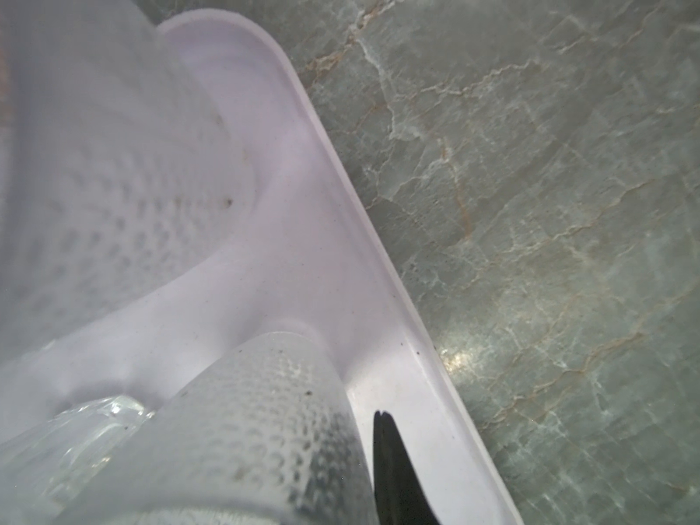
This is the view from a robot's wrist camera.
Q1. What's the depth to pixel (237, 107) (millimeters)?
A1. 122 mm

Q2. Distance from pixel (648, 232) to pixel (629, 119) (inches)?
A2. 1.8 in

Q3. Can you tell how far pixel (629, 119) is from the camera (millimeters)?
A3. 121 mm

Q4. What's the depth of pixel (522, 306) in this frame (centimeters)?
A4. 13.2 cm

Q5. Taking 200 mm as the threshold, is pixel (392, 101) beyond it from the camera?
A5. no

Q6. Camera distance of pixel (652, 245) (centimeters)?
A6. 12.7 cm

